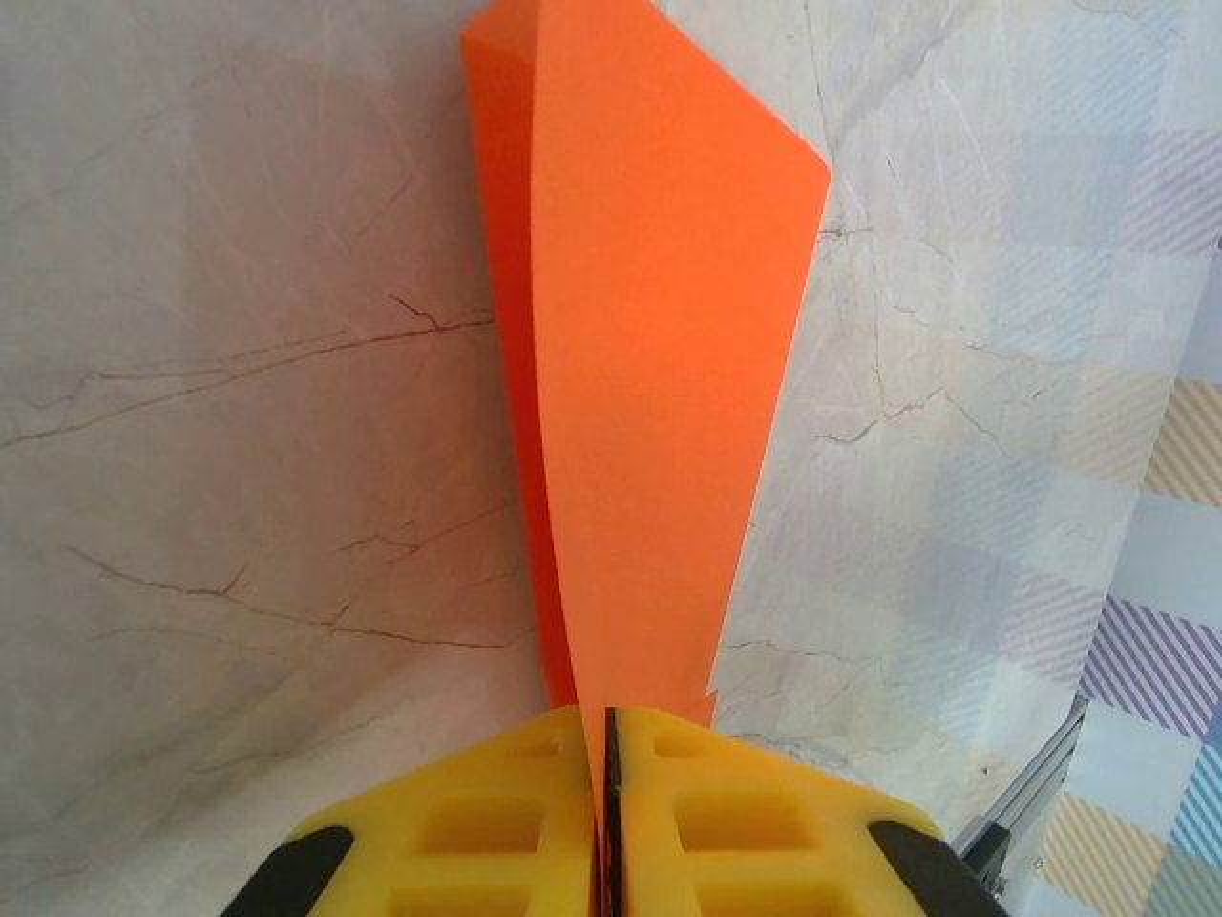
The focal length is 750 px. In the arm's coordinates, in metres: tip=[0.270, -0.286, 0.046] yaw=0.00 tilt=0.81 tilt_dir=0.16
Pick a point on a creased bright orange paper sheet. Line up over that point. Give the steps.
Creased bright orange paper sheet: at (655, 205)
Spot straight below the gripper: (465, 654)
Offset right in the picture ≈ 0.037 m
Offset up in the picture ≈ 0.063 m
Picture right, in the arm's axes = (cos(yaw), sin(yaw)) = (cos(0.00), sin(0.00)) = (1.000, 0.000)
Picture up, in the arm's axes = (-sin(yaw), cos(yaw)) = (0.000, 1.000)
Move = offset right × picture right + offset up × picture up = 0.037 × (1.000, 0.000) + 0.063 × (0.000, 1.000) = (0.037, 0.063) m
Target = tip + move = (0.270, -0.286) + (0.037, 0.063) = (0.307, -0.223) m
Length of the move = √(0.037² + 0.063²) = 0.073 m
Lined up to begin with (within 0.02 m)? 0.073 ≥ 0.02, so no
